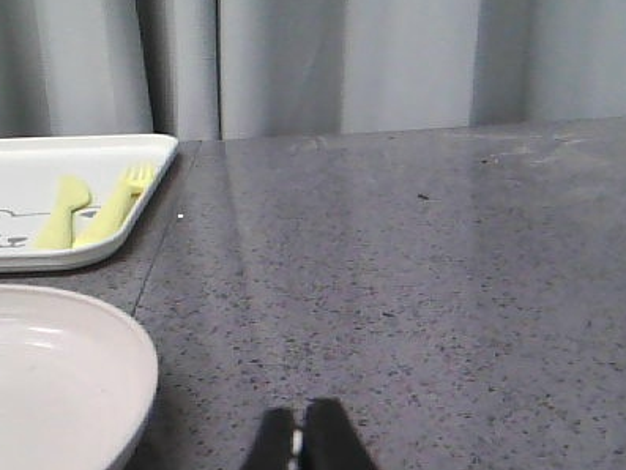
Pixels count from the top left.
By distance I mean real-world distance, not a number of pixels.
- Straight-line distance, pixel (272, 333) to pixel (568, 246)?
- 18.8cm
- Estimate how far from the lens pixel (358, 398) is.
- 30.6cm
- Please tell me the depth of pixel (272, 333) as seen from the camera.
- 35.9cm
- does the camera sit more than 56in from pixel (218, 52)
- no
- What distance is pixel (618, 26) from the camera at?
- 70.1cm
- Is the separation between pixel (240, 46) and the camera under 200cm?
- yes
